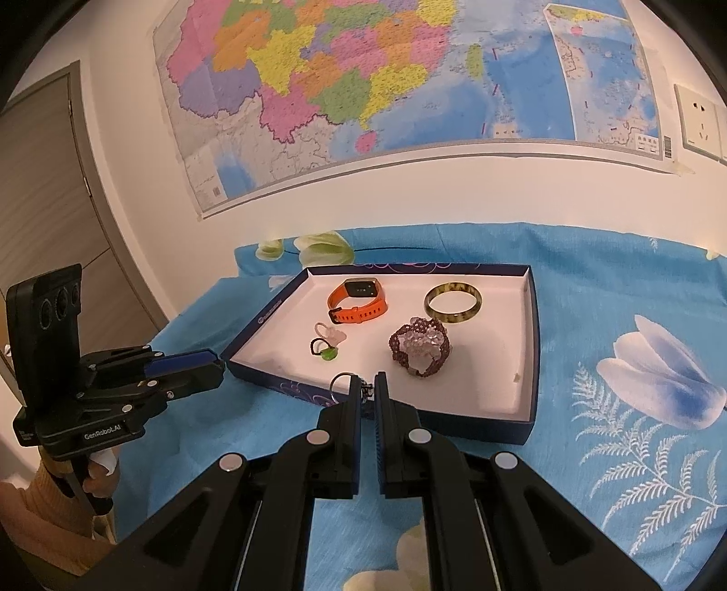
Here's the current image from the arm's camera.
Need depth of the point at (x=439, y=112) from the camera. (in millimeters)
266 millimeters
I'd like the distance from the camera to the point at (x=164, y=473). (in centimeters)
19.0 centimeters
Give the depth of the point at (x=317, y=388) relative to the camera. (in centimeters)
20.6 centimeters
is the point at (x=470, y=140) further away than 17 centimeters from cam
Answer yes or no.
Yes
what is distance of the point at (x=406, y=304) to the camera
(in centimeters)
30.8 centimeters
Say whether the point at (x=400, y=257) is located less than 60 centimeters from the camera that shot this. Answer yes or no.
Yes
